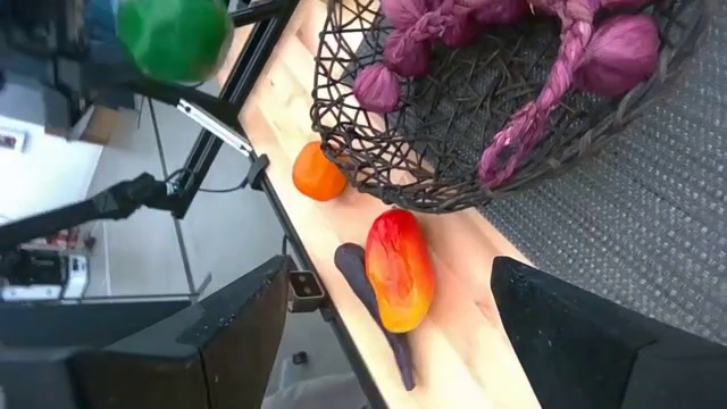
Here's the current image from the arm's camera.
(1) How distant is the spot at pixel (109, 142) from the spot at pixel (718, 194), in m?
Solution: ~6.265 m
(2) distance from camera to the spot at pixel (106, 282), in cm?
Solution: ~426.3 cm
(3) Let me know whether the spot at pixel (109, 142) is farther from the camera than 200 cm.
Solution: yep
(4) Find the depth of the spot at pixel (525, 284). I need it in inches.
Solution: ~3.5 in
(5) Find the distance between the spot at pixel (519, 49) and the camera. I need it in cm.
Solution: ~33.9 cm
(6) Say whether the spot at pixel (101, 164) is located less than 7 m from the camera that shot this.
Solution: yep
